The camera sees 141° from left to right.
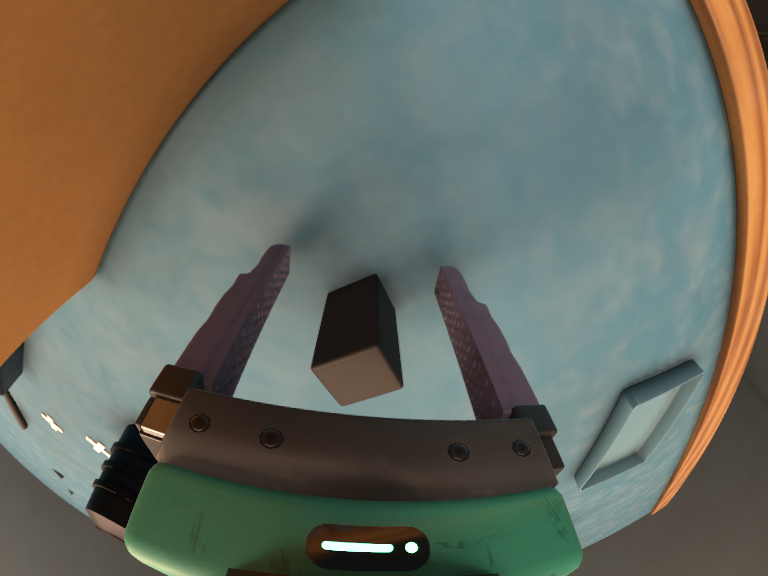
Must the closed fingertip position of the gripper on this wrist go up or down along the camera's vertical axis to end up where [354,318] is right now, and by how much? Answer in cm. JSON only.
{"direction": "down", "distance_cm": 2.5}

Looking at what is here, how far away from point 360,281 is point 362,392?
0.224 ft

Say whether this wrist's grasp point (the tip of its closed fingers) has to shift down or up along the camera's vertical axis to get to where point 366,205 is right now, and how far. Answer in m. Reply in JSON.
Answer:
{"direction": "up", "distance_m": 0.035}

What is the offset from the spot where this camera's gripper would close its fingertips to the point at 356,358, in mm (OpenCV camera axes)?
(-1, 40, -38)

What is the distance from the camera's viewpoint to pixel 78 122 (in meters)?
0.061

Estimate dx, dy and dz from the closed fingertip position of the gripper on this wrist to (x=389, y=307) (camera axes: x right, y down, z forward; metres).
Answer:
(0.014, 0.022, 0.013)

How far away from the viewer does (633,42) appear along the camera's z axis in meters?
0.109

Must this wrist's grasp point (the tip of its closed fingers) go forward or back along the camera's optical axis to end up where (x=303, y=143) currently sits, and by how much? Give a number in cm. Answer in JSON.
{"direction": "back", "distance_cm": 2.0}

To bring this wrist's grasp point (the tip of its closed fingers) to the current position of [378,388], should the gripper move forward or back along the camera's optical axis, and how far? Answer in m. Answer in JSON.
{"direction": "back", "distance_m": 0.029}

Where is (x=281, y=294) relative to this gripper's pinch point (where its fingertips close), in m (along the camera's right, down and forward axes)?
(-0.054, 0.014, 0.023)

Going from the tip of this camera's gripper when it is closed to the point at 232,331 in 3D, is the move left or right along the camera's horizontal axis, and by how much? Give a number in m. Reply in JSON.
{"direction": "left", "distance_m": 0.038}

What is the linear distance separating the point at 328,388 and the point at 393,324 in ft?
0.174

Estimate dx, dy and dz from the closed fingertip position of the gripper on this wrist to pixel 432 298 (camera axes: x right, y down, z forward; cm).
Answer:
(4.1, 1.7, 2.8)

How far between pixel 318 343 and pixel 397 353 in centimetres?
3.9

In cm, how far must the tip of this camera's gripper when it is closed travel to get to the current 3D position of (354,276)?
2.1

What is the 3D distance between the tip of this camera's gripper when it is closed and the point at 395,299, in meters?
0.037

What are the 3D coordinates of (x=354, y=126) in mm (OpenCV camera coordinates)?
(-15, -82, 145)

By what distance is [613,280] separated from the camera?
0.194 meters

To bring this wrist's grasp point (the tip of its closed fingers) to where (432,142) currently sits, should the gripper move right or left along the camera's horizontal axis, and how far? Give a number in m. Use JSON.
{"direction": "right", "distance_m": 0.036}

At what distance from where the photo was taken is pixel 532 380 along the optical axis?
9.45 inches
